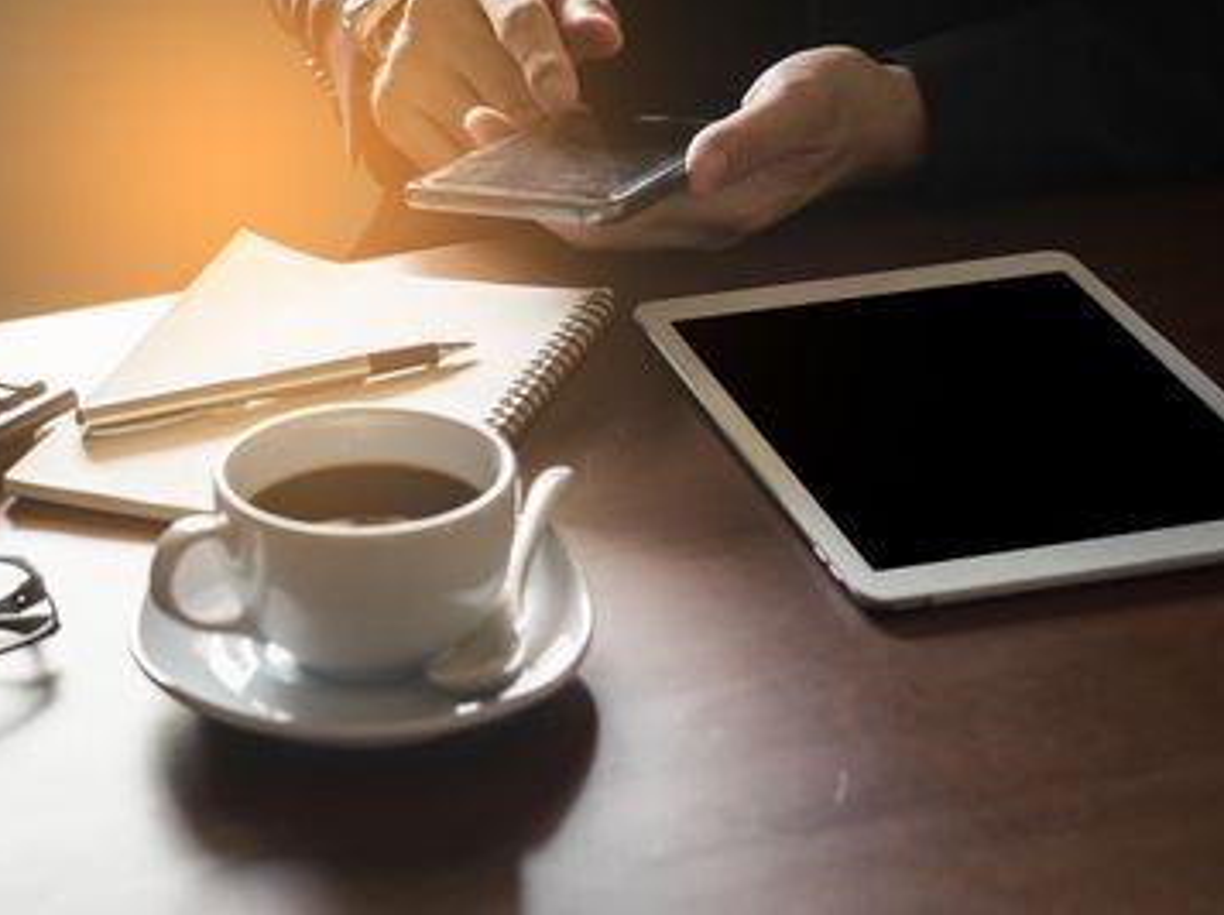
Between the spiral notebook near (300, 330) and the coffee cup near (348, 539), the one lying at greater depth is the spiral notebook.
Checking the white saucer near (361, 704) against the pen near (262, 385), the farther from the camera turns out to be the pen.
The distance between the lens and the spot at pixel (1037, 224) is 45.8 inches.
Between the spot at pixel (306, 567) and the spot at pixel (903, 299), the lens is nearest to the spot at pixel (306, 567).
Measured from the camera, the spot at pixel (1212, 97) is 47.9 inches away.
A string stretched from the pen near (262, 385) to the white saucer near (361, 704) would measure 8.6 inches.
